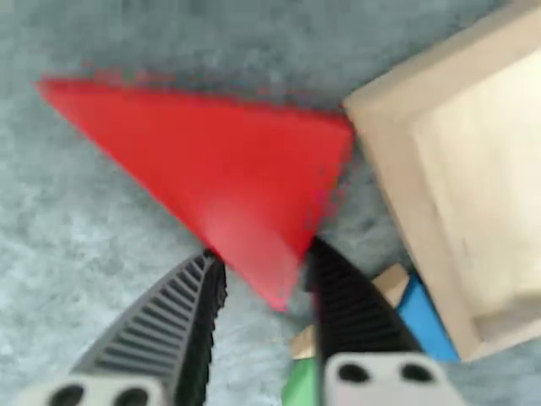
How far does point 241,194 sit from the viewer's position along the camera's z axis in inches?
4.05

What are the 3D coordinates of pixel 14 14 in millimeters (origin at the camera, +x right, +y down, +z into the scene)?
(-51, -38, 79)

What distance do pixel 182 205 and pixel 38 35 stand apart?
0.050 m

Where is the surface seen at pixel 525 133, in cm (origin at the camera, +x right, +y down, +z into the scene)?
(7.5, -1.9, 11.0)

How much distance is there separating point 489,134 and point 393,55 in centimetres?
3.9

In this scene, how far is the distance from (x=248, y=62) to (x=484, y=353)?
147mm

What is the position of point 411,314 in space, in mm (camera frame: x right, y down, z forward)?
(54, 41, 140)

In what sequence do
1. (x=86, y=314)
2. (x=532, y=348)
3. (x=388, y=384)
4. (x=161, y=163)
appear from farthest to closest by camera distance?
1. (x=532, y=348)
2. (x=86, y=314)
3. (x=161, y=163)
4. (x=388, y=384)

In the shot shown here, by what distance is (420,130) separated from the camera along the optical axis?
0.347 ft

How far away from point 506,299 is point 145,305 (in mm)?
136

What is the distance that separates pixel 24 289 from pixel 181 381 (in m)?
0.075

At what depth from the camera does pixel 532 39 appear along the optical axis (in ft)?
0.286

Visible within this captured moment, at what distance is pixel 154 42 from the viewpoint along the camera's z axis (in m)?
0.086

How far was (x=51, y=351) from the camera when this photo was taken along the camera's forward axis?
14.0 centimetres

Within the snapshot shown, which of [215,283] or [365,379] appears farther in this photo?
[215,283]

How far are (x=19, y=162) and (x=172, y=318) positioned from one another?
0.056 metres

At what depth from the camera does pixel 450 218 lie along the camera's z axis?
124 millimetres

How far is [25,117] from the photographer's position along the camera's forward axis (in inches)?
3.63

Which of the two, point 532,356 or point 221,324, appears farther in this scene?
point 532,356

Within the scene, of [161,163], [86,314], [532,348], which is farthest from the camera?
[532,348]

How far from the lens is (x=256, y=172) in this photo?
3.95 inches

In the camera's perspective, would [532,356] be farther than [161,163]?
Yes

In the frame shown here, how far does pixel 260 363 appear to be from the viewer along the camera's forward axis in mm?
158
